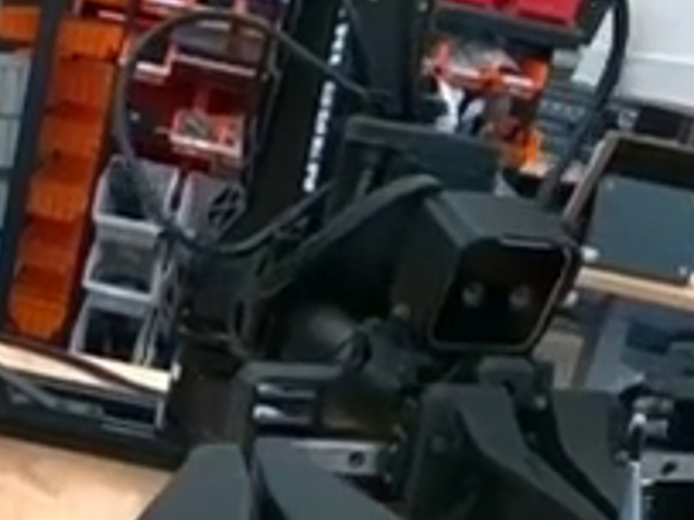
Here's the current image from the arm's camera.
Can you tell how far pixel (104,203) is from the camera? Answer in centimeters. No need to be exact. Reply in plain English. Relative to the camera, pixel (104,203) sits at a depth of 234 cm.
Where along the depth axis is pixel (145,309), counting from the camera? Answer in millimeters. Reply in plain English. The depth of pixel (145,309) is 2233 mm.
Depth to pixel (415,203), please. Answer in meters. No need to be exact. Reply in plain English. The distance from the camera to pixel (415,203) is 0.40 m.
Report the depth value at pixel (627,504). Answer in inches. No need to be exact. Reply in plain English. Seen from the camera, pixel (627,504) lies at a depth of 13 in.
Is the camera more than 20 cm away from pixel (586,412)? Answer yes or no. Yes.
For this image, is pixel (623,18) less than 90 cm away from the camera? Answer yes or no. Yes.
